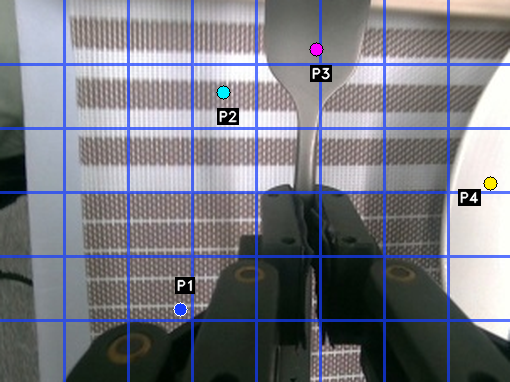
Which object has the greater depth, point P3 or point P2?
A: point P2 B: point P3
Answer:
A: point P2
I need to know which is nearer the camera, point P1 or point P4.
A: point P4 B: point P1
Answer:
A: point P4
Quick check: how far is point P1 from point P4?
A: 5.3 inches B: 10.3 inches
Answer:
A: 5.3 inches
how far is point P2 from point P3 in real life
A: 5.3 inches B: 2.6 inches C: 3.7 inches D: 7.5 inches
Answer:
B: 2.6 inches
